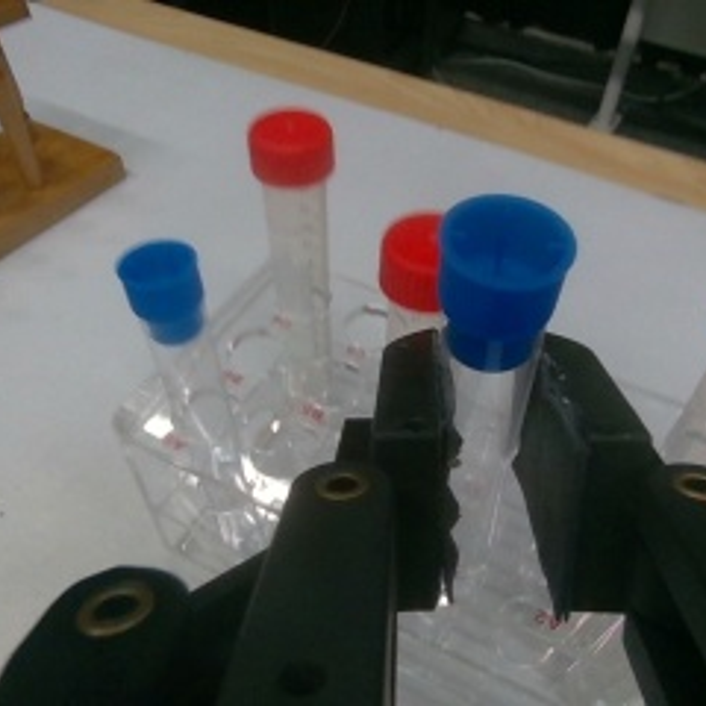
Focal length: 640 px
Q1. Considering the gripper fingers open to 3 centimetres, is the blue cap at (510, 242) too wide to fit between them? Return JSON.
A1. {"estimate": false}

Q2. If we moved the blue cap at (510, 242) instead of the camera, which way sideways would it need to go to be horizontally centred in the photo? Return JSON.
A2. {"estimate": "left"}

